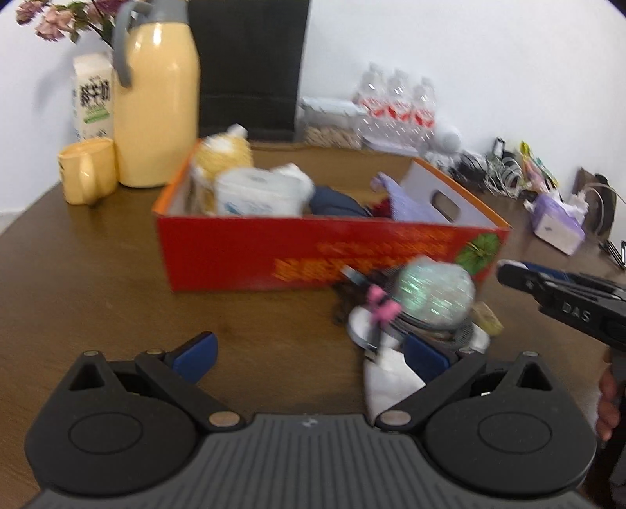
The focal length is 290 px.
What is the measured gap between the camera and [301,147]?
388mm

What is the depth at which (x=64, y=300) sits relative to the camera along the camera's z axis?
0.188m

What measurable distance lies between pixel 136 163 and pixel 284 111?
27.2 centimetres

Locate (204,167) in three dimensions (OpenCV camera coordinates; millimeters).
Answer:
(-94, -83, 237)

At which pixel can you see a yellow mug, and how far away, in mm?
(86,172), 281 mm

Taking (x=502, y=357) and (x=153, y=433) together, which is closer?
(x=153, y=433)

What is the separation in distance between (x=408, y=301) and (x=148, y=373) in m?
0.177

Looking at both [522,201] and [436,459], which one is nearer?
[436,459]

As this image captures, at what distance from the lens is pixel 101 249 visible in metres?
0.251

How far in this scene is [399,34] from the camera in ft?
1.605

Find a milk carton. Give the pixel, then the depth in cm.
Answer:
(92, 102), 34.7 cm

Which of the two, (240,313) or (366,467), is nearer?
(366,467)

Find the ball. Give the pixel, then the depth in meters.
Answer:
[434,294], 0.195 meters

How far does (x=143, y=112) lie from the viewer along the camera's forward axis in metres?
0.319

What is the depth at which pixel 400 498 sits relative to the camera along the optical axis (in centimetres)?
3.6

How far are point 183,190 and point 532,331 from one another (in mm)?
377

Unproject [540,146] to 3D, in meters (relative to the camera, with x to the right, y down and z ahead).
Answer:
(0.737, -0.371, 0.672)

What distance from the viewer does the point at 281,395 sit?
0.166 m

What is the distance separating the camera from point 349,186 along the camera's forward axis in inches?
17.35

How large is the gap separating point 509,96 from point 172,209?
2.849 feet
